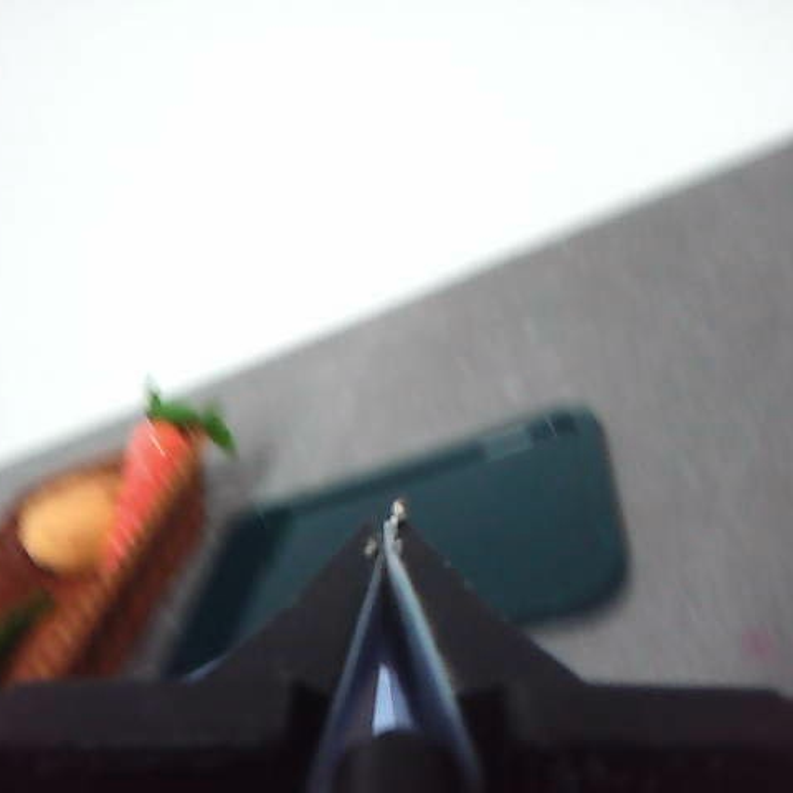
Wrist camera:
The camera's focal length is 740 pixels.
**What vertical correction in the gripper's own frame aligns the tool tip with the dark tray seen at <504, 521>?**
Down: 13.9 centimeters.

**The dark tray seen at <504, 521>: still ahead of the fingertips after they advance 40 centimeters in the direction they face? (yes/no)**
No.

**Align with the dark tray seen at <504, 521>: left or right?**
Right.

